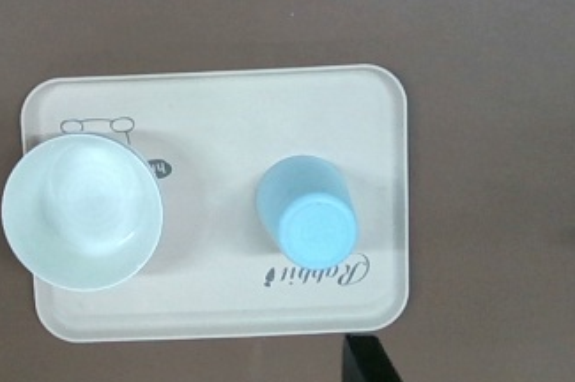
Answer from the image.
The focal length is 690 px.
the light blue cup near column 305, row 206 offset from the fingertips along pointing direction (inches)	12
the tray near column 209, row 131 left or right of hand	right
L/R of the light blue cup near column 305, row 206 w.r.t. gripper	right
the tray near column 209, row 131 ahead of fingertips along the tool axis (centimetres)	39
